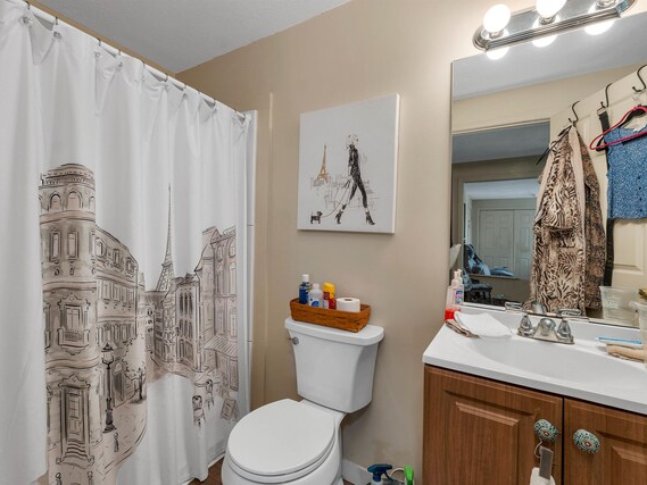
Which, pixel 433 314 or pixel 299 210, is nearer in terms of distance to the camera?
pixel 433 314

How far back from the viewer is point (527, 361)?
3.76 feet

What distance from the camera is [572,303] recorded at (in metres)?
1.21

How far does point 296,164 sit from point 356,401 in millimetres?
1246

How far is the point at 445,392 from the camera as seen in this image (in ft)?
3.12

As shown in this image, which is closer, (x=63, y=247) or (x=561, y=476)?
(x=561, y=476)

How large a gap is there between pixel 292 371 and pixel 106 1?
2169 millimetres

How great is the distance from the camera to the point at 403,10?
1477 millimetres

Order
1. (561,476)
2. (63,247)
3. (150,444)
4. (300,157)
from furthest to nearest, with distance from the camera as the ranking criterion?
(300,157) → (150,444) → (63,247) → (561,476)

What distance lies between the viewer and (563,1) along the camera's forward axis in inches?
45.7

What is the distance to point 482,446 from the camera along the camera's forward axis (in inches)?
35.5

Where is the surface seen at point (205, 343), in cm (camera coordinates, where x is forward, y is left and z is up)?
(166, 62, -53)

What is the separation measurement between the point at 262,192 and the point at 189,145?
0.51 metres

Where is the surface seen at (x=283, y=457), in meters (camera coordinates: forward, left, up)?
(1.11, 0.14, -0.75)

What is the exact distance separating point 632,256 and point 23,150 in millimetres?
2037

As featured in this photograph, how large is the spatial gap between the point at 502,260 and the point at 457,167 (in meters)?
0.42

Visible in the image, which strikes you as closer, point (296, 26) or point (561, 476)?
point (561, 476)

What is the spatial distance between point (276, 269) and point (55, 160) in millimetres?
1118

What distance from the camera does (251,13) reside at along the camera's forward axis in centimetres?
166

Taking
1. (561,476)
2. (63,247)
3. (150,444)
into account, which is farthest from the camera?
(150,444)

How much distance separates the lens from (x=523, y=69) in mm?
1283

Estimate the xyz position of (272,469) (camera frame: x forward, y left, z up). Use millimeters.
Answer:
(1056, 170, -750)

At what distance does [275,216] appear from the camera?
1880 millimetres
